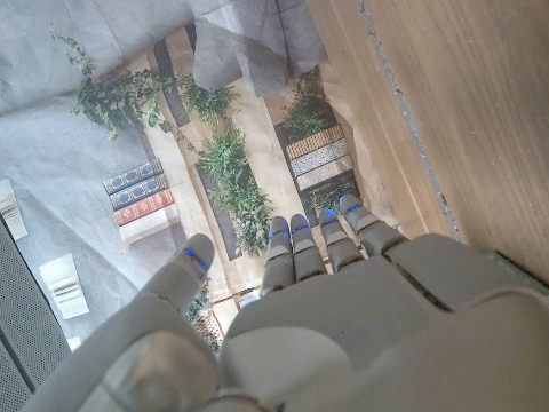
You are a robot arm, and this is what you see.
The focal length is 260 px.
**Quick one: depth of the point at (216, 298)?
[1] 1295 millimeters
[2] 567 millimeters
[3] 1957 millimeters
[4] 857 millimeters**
[2]

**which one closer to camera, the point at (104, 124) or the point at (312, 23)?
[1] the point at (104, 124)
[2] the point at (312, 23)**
[2]

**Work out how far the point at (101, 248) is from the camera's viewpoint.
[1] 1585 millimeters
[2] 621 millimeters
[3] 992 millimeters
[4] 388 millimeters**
[2]

